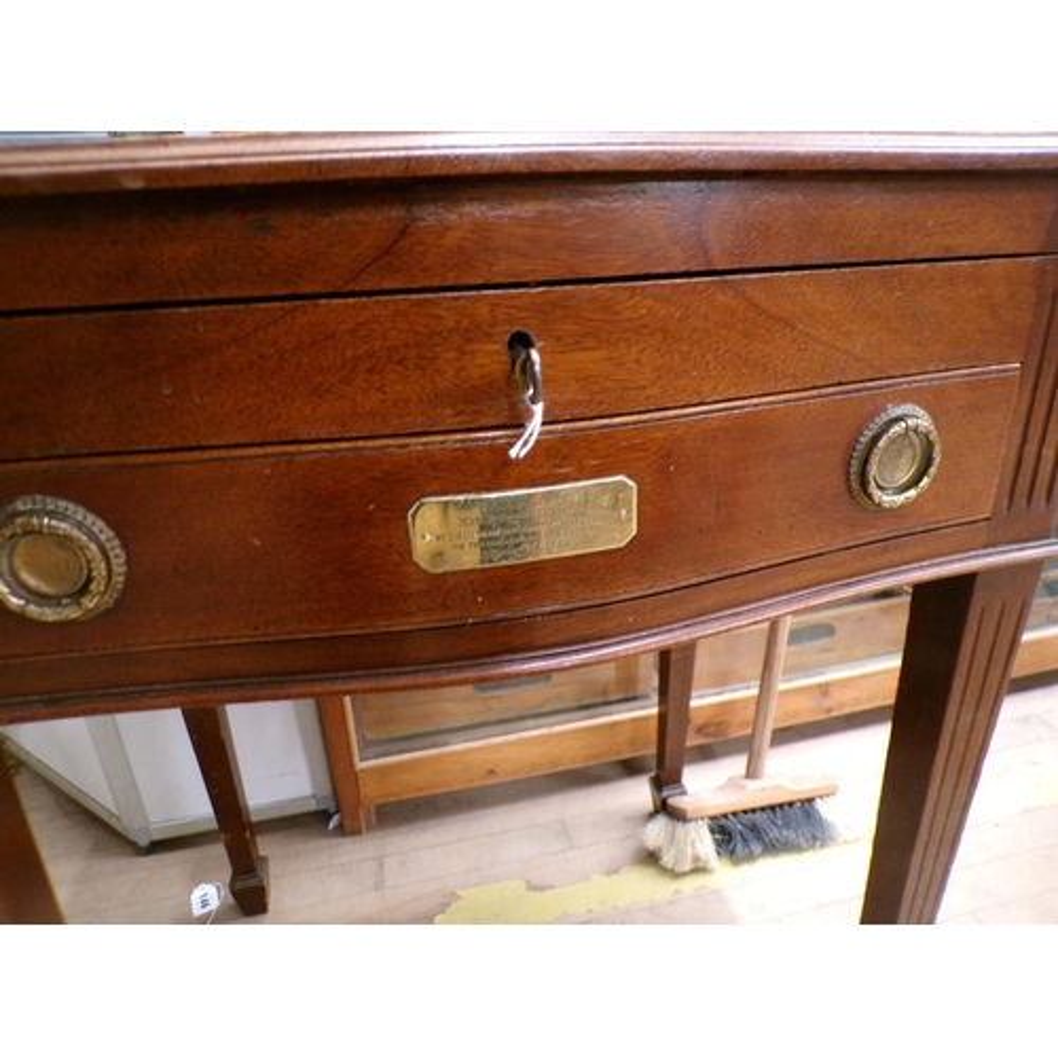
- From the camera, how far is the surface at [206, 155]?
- 70 centimetres
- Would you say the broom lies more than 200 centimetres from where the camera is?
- No
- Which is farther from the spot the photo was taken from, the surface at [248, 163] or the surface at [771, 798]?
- The surface at [771, 798]
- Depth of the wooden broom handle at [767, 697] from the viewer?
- 161 centimetres
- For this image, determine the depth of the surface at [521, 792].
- 178 centimetres
